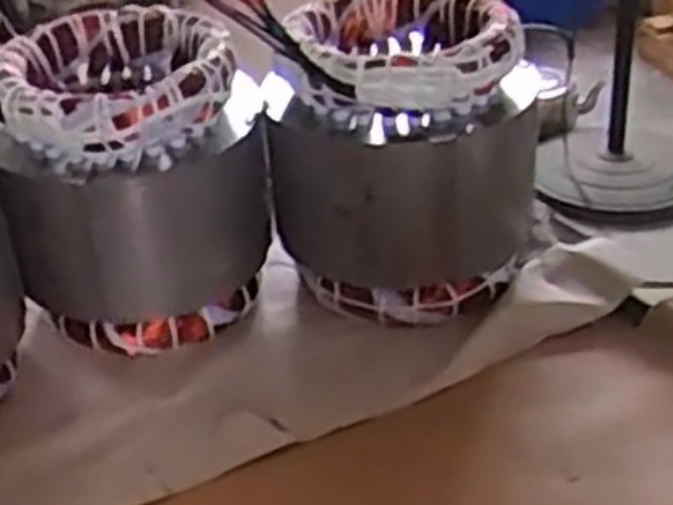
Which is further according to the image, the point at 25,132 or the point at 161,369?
the point at 161,369

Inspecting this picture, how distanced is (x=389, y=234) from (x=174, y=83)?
135 millimetres

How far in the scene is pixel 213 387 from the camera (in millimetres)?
579

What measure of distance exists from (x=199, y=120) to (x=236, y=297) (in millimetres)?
115

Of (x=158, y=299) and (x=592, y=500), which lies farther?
(x=158, y=299)

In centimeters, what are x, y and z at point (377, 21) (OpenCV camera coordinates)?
(2.5, -13.7, 64.2)

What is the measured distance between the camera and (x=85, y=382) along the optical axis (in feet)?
1.95

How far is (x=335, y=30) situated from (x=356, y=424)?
0.772 ft

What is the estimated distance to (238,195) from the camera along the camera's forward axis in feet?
1.92

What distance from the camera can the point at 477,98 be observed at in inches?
22.53

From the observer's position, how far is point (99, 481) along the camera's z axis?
1.696 feet

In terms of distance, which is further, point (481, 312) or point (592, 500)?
point (481, 312)

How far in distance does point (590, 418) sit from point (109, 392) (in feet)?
0.84

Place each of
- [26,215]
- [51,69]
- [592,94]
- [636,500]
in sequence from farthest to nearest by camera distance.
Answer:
[592,94] → [51,69] → [26,215] → [636,500]

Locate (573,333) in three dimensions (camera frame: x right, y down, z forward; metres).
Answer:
(0.131, 0.045, 0.604)

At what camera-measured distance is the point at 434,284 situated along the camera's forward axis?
59.1 centimetres

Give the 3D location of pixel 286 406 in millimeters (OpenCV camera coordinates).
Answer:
(-26, 80, 558)

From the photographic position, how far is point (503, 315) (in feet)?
2.02

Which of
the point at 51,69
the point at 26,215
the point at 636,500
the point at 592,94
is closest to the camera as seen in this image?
the point at 636,500

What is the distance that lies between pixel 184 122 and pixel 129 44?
0.338 feet

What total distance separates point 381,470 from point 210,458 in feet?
0.27

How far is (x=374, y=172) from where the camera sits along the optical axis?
21.56 inches

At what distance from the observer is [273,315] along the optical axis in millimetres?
650
